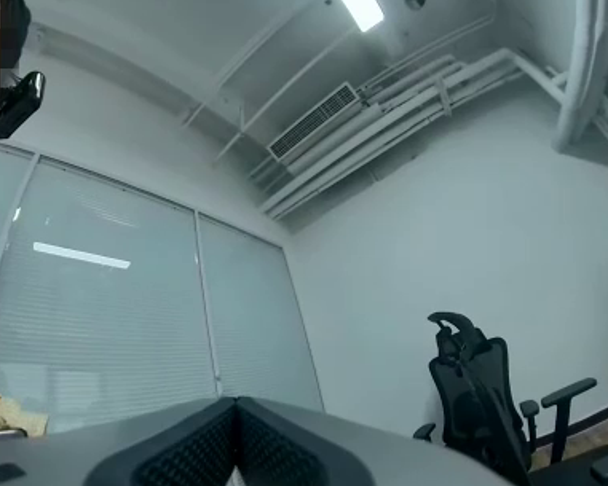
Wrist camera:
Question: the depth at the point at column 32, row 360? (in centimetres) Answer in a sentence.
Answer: Along the camera's viewing axis, the point at column 32, row 360 is 45.6 cm out.

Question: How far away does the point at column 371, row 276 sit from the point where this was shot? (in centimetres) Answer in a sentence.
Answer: The point at column 371, row 276 lies at roughly 221.5 cm from the camera.

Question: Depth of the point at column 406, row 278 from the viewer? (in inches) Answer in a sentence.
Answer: From the lens, the point at column 406, row 278 is about 80.9 in away.

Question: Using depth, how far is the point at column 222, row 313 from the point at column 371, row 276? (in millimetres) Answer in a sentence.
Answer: Taking depth into account, the point at column 222, row 313 and the point at column 371, row 276 are 1384 mm apart.

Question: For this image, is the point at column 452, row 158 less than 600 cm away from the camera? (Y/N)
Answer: Y.

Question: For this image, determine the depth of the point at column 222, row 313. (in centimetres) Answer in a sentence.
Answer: The point at column 222, row 313 has a depth from the camera of 141.9 cm.

